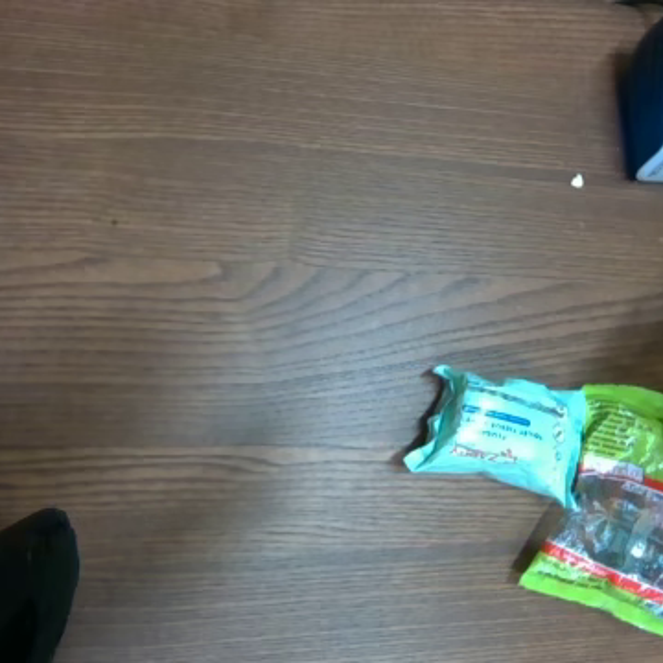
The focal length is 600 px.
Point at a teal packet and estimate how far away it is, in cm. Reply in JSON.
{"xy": [503, 426], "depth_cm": 38.9}
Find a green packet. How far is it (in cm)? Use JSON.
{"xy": [623, 555], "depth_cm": 40.7}
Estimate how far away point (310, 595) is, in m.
0.391
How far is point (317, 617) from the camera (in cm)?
39.0
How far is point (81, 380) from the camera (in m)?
0.377
